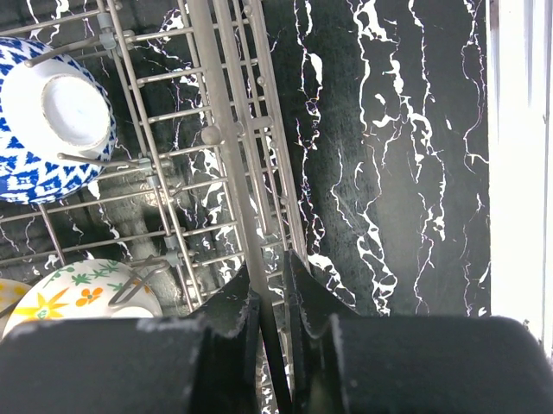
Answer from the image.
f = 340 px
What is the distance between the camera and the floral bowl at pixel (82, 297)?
Approximately 24 cm.
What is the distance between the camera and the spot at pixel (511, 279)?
Approximately 36 cm.
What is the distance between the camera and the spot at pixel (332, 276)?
Approximately 36 cm.
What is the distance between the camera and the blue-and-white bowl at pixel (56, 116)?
Approximately 20 cm.
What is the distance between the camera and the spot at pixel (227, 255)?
Approximately 35 cm.
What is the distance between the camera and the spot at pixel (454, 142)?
Approximately 32 cm.
